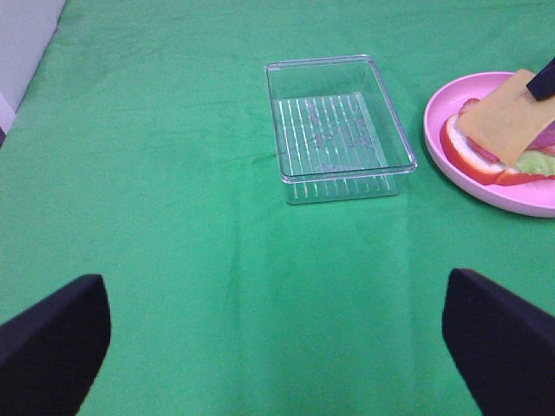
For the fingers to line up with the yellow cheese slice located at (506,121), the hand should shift twenty-four centimetres to the right.
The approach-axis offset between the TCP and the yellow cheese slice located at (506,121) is thirty-four centimetres.
